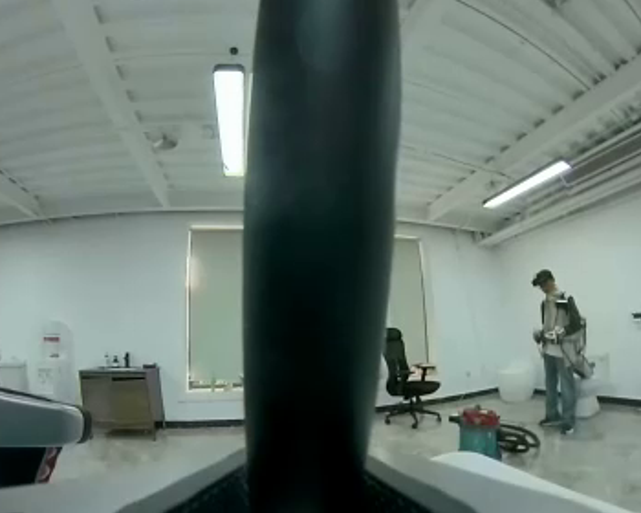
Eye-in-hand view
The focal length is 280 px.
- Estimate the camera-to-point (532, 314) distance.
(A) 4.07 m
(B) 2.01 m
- (A) 4.07 m
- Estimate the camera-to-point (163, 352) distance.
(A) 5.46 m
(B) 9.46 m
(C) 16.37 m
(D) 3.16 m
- (D) 3.16 m
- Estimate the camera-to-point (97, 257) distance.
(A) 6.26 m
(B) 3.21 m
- (B) 3.21 m
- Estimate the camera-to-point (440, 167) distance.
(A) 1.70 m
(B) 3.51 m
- (B) 3.51 m
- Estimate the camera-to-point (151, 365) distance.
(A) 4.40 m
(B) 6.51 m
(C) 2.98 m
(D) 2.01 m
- (C) 2.98 m
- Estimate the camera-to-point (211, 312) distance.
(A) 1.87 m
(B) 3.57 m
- (B) 3.57 m
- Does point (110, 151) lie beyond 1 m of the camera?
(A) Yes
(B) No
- (A) Yes
